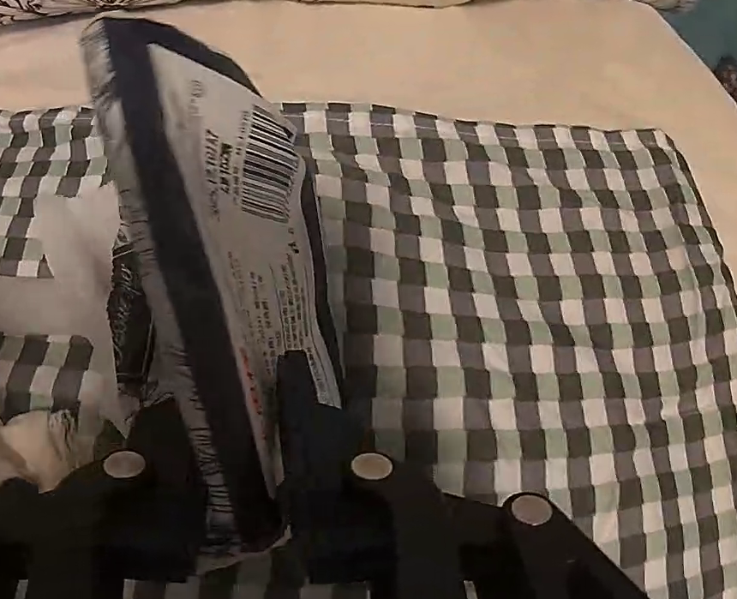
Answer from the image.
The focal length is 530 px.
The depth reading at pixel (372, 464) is 8.5 centimetres.
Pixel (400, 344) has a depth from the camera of 17.2 centimetres.
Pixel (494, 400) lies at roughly 17.0 centimetres from the camera.
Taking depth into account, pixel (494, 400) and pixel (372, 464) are 9.4 centimetres apart.
